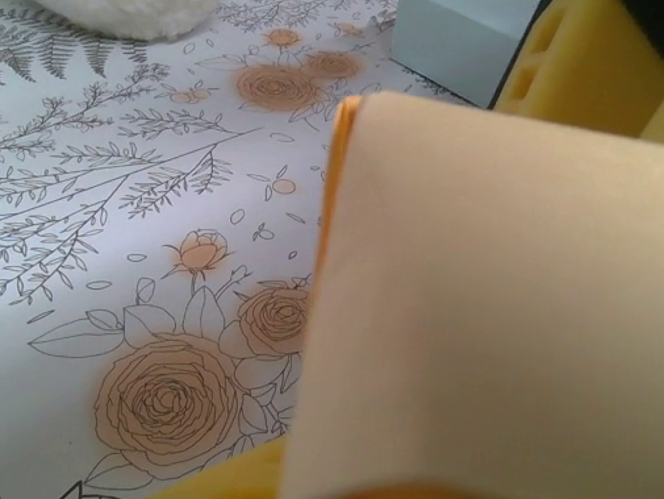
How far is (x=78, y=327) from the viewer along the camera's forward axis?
151mm

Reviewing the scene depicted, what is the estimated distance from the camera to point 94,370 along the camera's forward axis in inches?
5.60

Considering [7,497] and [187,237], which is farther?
[187,237]

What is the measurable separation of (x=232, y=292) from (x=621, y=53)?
12.3 centimetres

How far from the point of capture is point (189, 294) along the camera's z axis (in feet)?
0.541

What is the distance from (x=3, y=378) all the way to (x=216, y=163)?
0.367 ft

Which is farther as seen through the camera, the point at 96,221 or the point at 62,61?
the point at 62,61

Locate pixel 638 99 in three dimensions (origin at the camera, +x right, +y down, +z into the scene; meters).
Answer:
(0.063, -0.031, 0.107)

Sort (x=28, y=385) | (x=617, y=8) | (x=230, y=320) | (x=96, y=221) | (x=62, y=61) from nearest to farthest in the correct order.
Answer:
(x=617, y=8), (x=28, y=385), (x=230, y=320), (x=96, y=221), (x=62, y=61)

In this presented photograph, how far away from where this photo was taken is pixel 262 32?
301 millimetres

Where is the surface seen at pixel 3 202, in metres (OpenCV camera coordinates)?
(-0.118, -0.017, 0.181)

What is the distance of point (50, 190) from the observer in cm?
18.9

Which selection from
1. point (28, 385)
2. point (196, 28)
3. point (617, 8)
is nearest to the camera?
point (617, 8)

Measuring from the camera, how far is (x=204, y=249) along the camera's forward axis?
0.179 metres

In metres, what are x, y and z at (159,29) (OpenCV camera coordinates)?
(-0.088, -0.112, 0.261)

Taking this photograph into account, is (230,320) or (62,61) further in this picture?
(62,61)

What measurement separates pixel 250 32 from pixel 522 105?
230 millimetres

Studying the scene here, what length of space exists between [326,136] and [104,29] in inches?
5.09

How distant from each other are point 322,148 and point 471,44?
97mm

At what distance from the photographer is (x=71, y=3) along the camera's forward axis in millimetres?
237

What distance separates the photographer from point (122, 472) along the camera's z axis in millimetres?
124

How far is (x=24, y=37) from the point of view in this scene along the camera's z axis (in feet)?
0.857

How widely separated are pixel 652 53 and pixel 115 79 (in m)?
0.224
